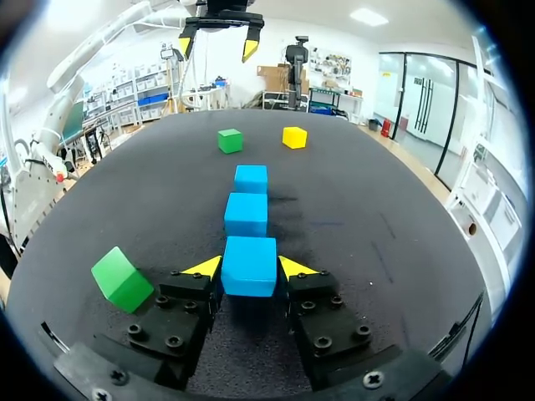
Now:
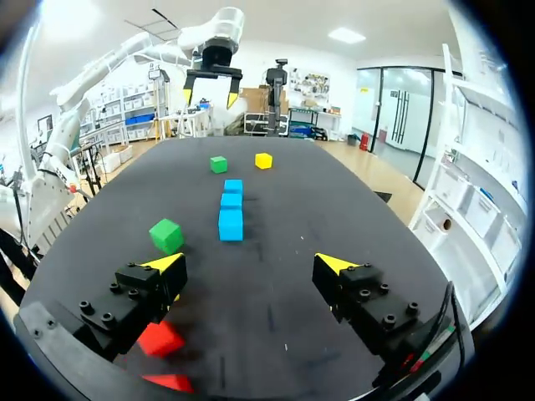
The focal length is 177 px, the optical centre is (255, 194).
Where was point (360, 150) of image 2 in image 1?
[382, 136]
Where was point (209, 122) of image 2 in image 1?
[225, 100]
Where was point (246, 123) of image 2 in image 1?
[264, 102]
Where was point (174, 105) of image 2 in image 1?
[188, 84]
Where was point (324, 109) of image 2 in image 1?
[346, 91]
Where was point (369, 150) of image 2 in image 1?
[391, 137]
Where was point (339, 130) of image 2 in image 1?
[361, 114]
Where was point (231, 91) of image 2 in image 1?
[247, 39]
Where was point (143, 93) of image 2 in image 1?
[156, 73]
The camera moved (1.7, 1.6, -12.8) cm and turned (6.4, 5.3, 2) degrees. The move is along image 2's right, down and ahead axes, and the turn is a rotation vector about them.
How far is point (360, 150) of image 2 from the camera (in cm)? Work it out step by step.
Same point in image 1: (382, 136)
Lens distortion: too large to triangulate
Depth ≈ 380.5 cm
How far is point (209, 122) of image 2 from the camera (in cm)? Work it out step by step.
Same point in image 1: (225, 100)
Lens distortion: too large to triangulate
Depth ≈ 387.6 cm
